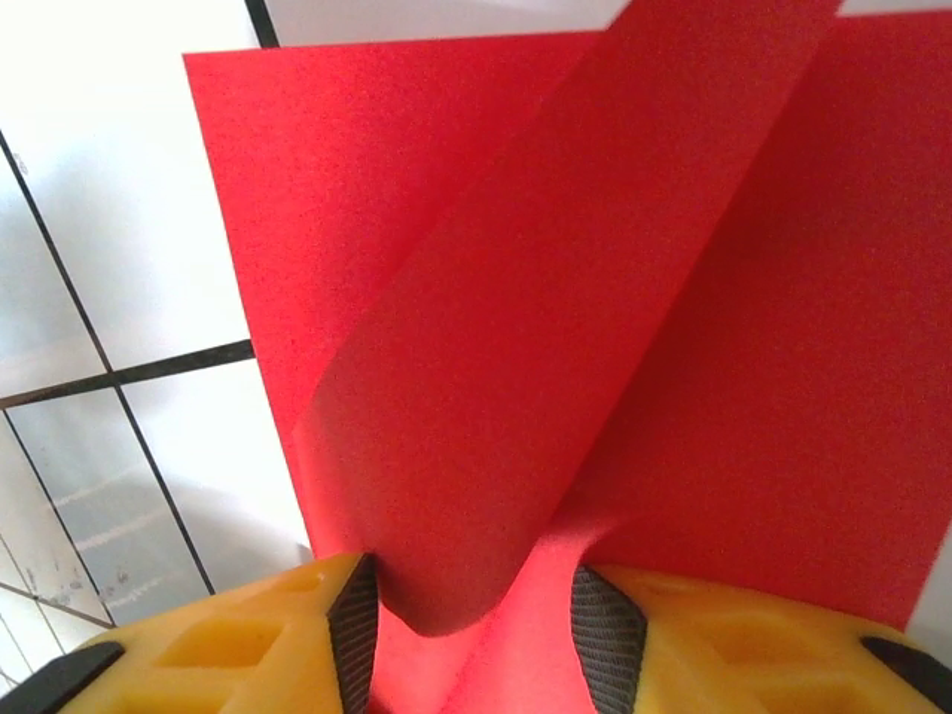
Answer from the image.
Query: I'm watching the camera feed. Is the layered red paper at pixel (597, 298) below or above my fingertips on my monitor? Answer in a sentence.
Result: The layered red paper at pixel (597, 298) appears above the fingertips in the shot.
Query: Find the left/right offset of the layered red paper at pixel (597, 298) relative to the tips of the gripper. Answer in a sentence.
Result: The arm's lateral step to align the jaws with the layered red paper at pixel (597, 298) is 1.1 cm to the right.
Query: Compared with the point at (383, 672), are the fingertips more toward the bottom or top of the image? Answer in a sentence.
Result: The fingertips are nearer the top of the image than the point at (383, 672).
